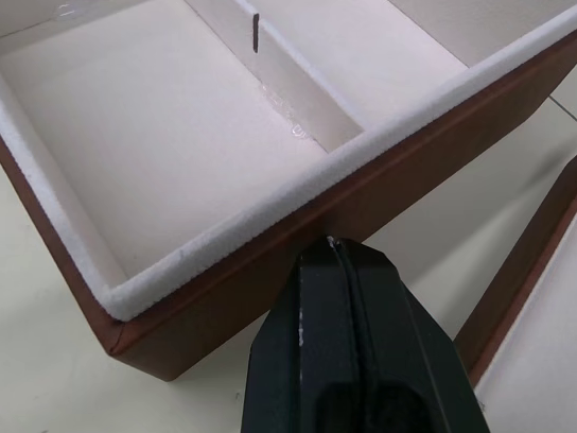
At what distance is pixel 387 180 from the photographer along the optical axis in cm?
10.1

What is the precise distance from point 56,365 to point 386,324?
9.9 cm

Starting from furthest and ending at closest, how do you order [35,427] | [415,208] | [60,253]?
[415,208]
[35,427]
[60,253]

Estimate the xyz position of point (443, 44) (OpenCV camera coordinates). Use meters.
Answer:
(0.068, -0.076, 0.178)

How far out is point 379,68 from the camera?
0.171 metres

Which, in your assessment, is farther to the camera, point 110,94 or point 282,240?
point 110,94

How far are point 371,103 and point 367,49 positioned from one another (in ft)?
0.101

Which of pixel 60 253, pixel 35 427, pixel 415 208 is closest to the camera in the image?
pixel 60 253

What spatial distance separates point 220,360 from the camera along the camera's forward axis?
11.9 cm

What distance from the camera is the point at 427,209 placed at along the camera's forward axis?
145 millimetres

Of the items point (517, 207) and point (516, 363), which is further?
point (517, 207)

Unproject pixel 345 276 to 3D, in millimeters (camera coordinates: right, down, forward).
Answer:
(10, 11, 73)

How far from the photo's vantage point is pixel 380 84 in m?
0.167

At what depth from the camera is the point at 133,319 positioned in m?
0.075

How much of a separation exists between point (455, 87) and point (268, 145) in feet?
0.233

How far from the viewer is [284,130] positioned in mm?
153

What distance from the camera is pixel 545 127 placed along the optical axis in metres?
0.165

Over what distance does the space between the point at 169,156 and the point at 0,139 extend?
0.191 ft

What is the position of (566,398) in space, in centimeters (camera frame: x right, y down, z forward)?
(8.3, 5.4, 11.9)

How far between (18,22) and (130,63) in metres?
0.046

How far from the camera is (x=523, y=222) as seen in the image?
0.147 metres

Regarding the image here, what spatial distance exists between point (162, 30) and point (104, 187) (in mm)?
74

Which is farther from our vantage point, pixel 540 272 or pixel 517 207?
pixel 517 207
